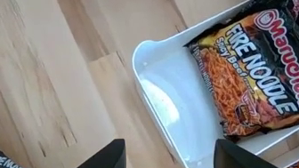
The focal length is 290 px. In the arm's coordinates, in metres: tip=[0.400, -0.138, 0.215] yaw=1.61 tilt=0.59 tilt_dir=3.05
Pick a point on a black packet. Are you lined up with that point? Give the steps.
Black packet: pixel (274, 75)
Spot straight below the gripper: (139, 164)
Offset right in the image ≈ 0.122 m
Offset up in the image ≈ 0.081 m
Image right, in the arm's axes = (cos(yaw), sin(yaw)) = (cos(1.61), sin(1.61)) = (-0.039, 0.999)
Image up, in the arm's axes = (-sin(yaw), cos(yaw)) = (-0.999, -0.039)
Move = offset right * image right + offset up * image up = 0.122 * (-0.039, 0.999) + 0.081 * (-0.999, -0.039) = (-0.086, 0.119) m
Goal = tip + move = (0.400, -0.138) + (-0.086, 0.119) = (0.314, -0.019) m
Length of the move = sqrt((-0.086)^2 + 0.119^2) = 0.147 m
Lined up (within 0.02 m)? 0.147 >= 0.02, so no
